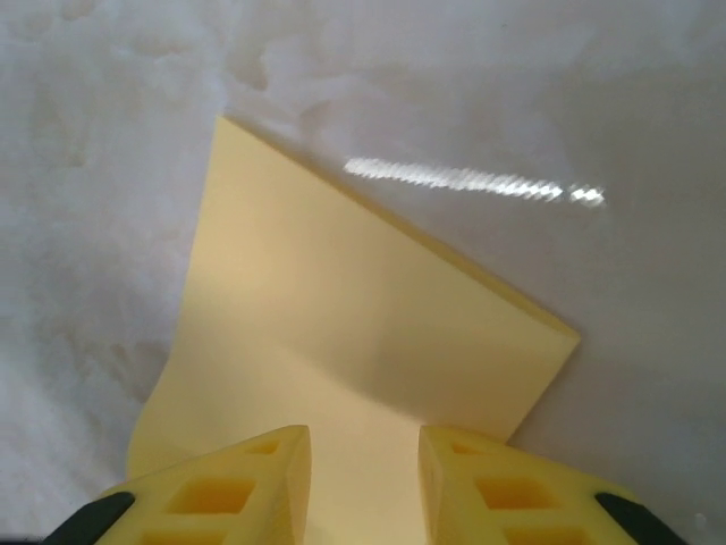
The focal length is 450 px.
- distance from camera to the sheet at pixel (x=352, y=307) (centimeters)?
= 10.2
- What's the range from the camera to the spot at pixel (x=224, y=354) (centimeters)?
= 13.0
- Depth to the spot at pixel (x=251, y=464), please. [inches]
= 2.8
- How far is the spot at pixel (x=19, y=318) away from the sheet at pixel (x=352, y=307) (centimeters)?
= 18.3
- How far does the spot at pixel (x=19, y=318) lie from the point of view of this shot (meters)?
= 0.201
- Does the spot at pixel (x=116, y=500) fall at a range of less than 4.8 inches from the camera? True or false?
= True.
